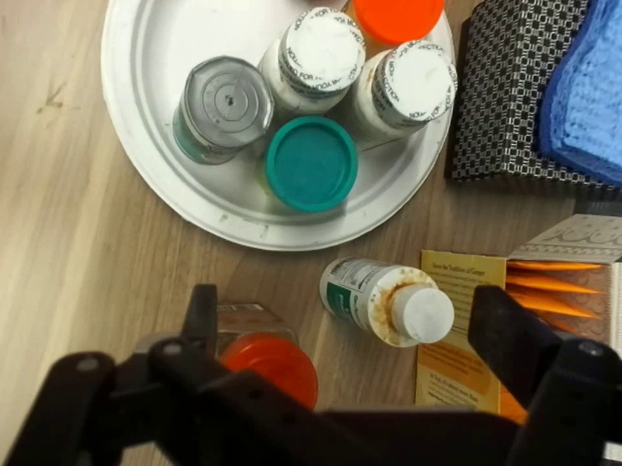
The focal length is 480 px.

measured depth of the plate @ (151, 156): 26.9cm
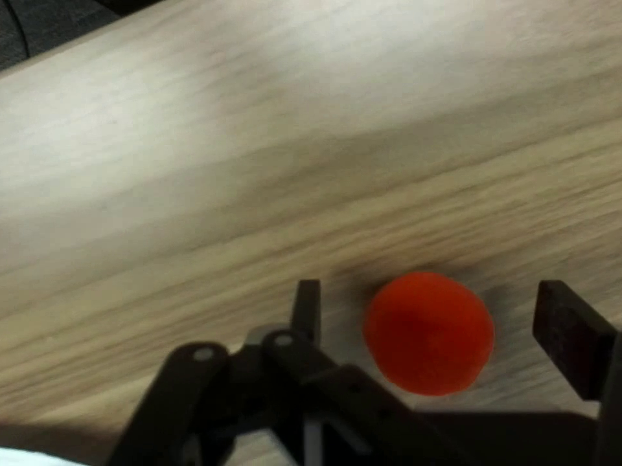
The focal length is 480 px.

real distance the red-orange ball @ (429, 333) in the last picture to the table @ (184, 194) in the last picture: 10.3cm
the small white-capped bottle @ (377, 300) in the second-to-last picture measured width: 3.7cm
